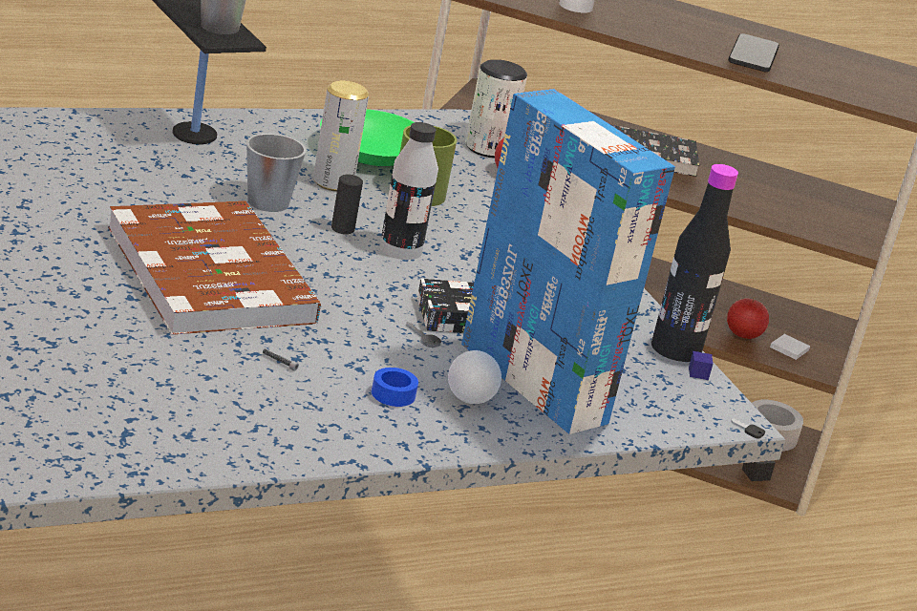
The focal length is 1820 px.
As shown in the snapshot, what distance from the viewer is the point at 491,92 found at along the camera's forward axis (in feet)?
8.088

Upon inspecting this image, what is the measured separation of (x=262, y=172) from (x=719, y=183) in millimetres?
566

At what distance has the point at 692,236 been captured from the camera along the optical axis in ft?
6.682

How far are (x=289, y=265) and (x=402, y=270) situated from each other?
0.526 ft

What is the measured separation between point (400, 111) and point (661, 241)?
5.859 feet

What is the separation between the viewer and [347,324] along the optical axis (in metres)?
2.034

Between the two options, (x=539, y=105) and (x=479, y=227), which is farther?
(x=479, y=227)

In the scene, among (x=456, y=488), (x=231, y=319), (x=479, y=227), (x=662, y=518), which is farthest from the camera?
(x=662, y=518)

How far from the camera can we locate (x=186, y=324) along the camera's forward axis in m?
1.950

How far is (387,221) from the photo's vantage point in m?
2.186

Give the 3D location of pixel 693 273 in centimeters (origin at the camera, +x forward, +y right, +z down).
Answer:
(204.4, 26.4, -3.6)

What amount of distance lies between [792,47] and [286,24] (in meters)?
2.191

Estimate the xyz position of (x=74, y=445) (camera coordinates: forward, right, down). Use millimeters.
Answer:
(1735, -366, 133)

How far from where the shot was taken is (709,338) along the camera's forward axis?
3.310 meters

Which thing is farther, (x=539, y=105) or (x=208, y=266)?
(x=208, y=266)

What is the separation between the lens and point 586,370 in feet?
6.154

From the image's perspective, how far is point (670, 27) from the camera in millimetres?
3201
